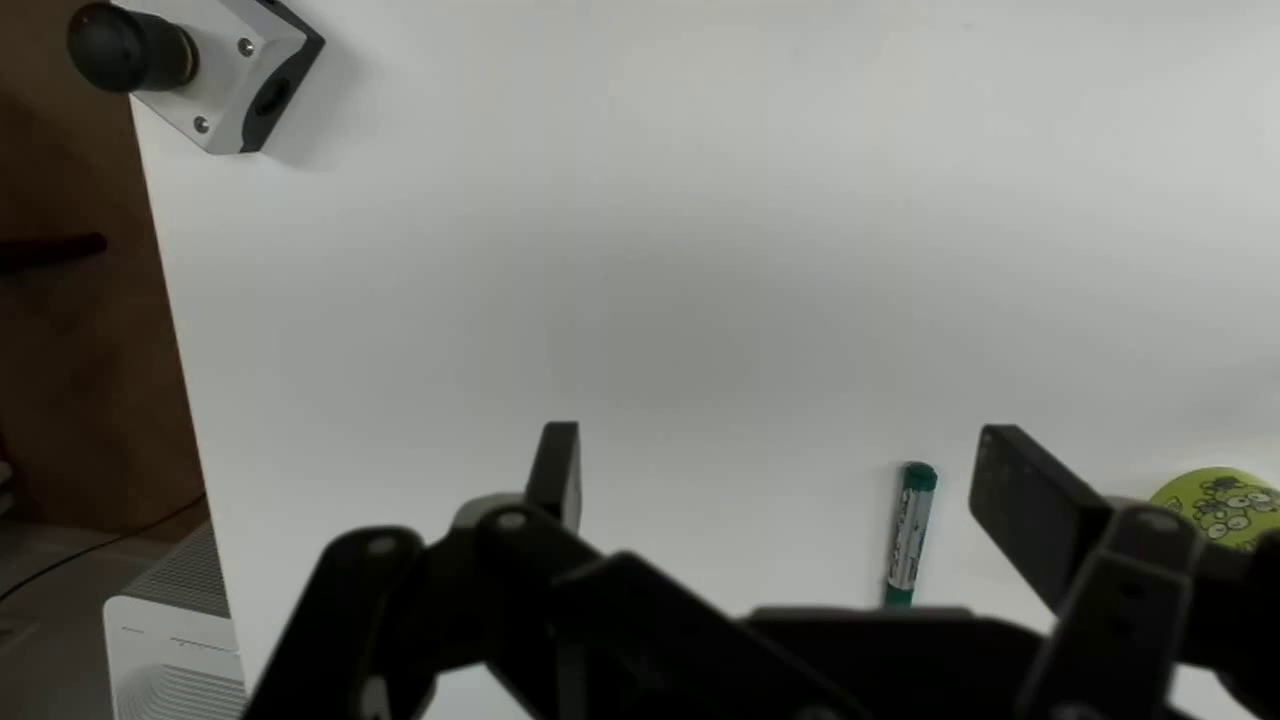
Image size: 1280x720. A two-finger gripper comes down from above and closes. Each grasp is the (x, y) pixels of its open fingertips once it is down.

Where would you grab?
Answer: [[876, 529], [934, 533]]

